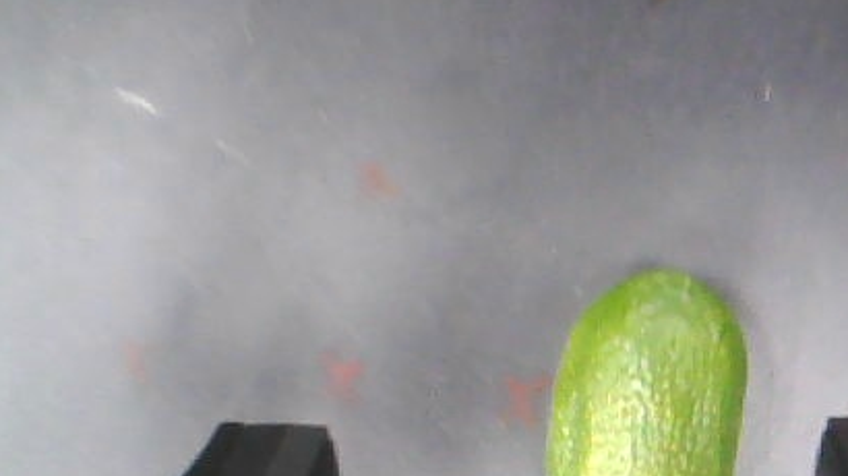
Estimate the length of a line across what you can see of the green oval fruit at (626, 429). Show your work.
Real span ≈ 4.7 cm
Endpoints: (552, 420), (737, 444)
Apparent span = √((737 − 552)² + (444 − 420)²) = 187 px
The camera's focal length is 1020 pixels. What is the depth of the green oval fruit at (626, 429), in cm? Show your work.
Distance from the camera = focal length × real span ÷ apparent span = 1020 × 4.7 ÷ 187 = 25.6 cm
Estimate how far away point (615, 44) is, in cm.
31.2
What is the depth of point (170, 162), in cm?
32.0
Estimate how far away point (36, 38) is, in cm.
32.9
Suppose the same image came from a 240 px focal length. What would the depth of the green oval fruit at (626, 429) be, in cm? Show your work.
Distance from the camera = focal length × real span ÷ apparent span = 240 × 4.7 ÷ 187 = 6.0 cm
